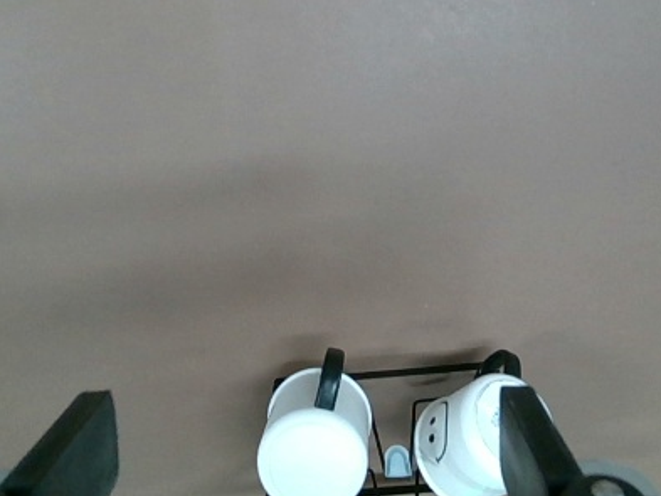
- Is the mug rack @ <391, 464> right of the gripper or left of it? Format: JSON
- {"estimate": "right"}
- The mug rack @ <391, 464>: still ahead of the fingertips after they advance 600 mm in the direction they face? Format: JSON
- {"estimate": false}
